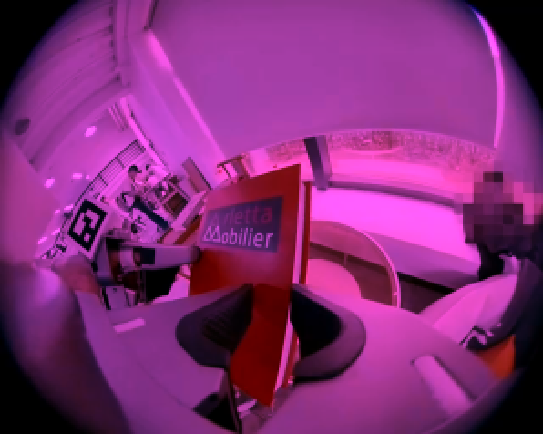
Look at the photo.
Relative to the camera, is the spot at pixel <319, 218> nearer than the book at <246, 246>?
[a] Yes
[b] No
[b]
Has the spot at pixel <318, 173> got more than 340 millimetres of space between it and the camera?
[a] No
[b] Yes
[b]
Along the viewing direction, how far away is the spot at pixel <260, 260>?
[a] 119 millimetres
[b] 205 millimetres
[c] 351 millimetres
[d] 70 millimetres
[a]
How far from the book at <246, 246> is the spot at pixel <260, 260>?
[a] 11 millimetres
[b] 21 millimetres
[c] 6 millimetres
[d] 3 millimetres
[b]
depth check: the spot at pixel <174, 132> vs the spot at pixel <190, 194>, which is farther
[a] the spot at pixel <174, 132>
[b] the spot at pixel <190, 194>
[b]
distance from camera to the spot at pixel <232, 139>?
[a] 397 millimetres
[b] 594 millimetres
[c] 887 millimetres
[c]
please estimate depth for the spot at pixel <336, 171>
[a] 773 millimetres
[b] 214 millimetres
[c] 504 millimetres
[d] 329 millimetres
[a]
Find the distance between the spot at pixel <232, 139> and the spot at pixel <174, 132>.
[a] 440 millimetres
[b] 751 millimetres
[b]
